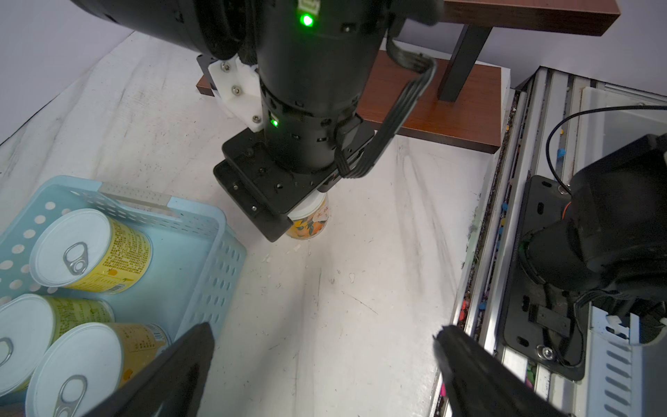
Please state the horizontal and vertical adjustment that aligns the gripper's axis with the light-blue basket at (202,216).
Left: 11.9 cm; down: 2.1 cm
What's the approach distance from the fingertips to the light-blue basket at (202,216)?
13.2 cm
